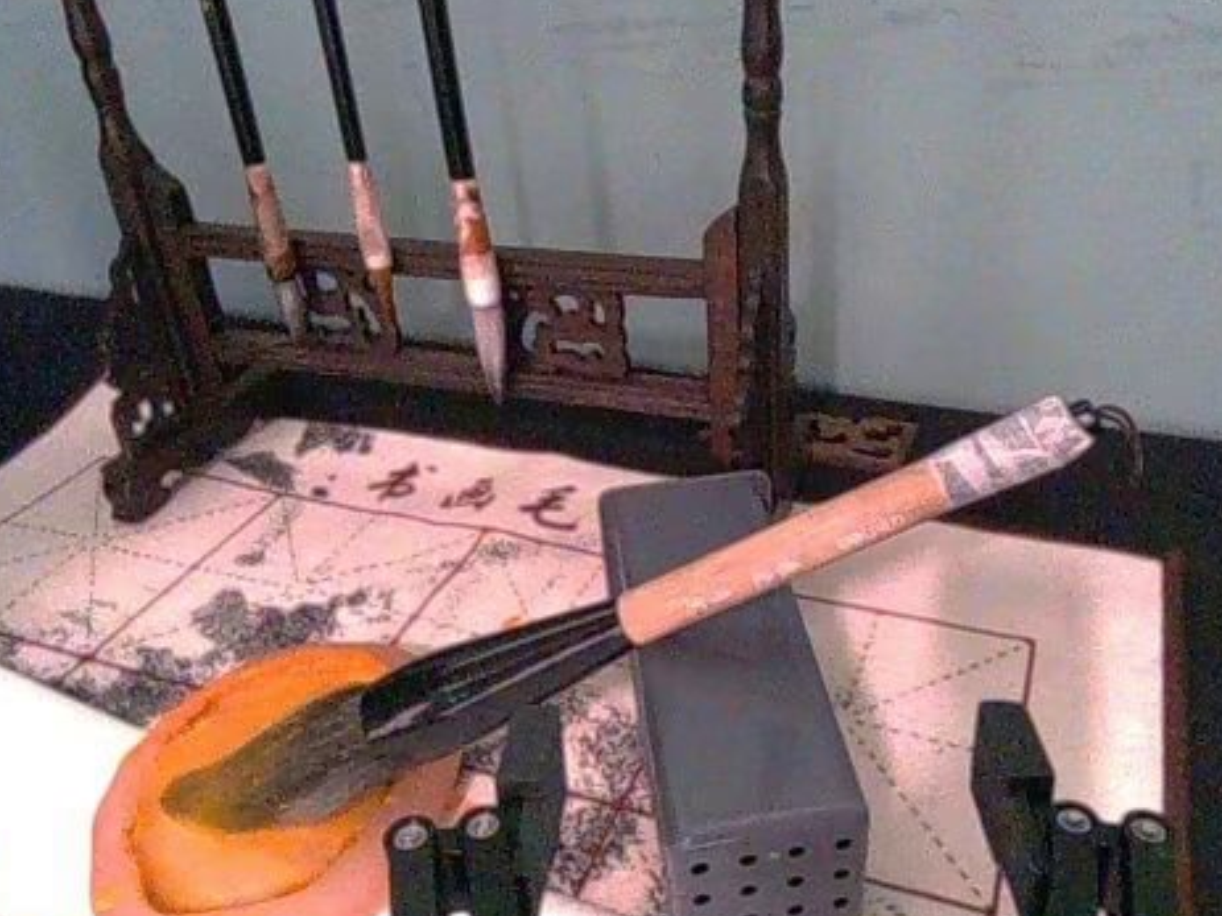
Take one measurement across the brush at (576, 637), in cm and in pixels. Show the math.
Physical size ≈ 23.8 cm
Edge pixels: (193, 820), (1065, 404)
Apparent size = √((1065 − 193)² + (820 − 404)²) = 966 px
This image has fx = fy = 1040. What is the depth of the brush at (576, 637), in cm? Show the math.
Depth = focal length × physical size ÷ apparent size = 1040 × 23.8 ÷ 966 = 25.6 cm
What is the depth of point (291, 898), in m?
0.25
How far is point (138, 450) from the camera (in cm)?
41.4
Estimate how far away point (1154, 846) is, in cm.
13.4
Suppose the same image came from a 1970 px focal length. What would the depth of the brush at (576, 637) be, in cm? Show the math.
Depth = focal length × physical size ÷ apparent size = 1970 × 23.8 ÷ 966 = 48.5 cm
